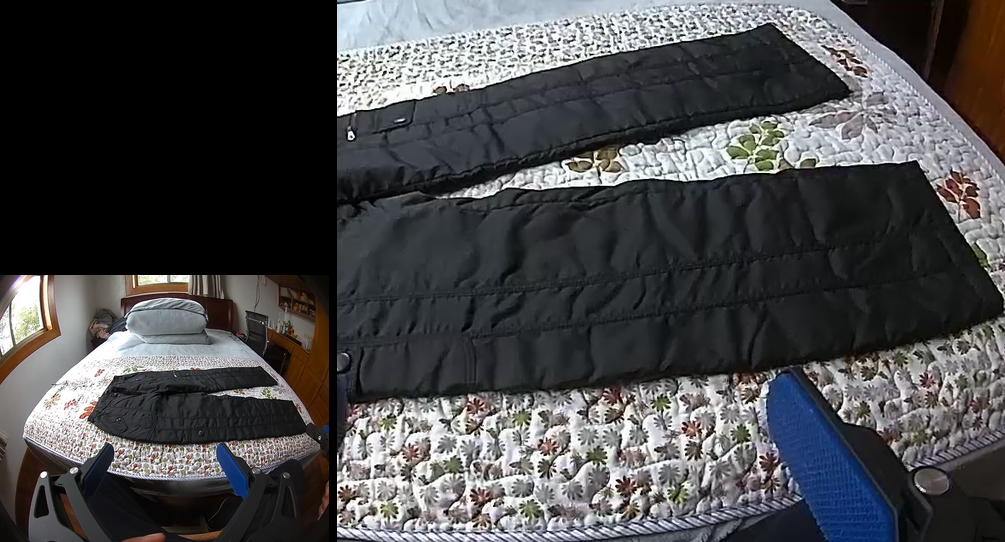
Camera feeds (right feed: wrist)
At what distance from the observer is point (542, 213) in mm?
462

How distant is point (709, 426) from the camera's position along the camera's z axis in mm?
354

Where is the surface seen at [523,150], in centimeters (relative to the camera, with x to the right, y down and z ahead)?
(-15.5, -12.9, 53.2)

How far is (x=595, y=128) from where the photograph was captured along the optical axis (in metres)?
0.558

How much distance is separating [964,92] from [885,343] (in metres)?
1.721

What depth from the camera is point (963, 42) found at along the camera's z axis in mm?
1562

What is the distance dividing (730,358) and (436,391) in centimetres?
21.3

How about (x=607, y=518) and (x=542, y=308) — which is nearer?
(x=607, y=518)

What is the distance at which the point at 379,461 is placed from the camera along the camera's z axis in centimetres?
31.5

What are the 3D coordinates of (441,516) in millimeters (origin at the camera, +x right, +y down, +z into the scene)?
(-145, 172, 304)

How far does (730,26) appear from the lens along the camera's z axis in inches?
31.26

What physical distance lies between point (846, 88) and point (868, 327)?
391 millimetres

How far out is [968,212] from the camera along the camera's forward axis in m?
0.501

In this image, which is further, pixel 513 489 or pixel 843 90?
pixel 843 90

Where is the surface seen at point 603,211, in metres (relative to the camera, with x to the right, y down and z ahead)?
(-0.061, -0.054, 0.472)

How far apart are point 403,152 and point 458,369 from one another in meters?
0.297

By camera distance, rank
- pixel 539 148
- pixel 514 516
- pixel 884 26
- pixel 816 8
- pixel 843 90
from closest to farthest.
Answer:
pixel 514 516 < pixel 539 148 < pixel 843 90 < pixel 816 8 < pixel 884 26

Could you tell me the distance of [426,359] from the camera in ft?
1.174

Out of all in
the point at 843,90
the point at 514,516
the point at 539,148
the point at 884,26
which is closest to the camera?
the point at 514,516

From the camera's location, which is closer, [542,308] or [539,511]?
[539,511]

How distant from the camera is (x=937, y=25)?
53.55 inches

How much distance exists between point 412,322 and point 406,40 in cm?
66.6

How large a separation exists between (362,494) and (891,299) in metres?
0.431
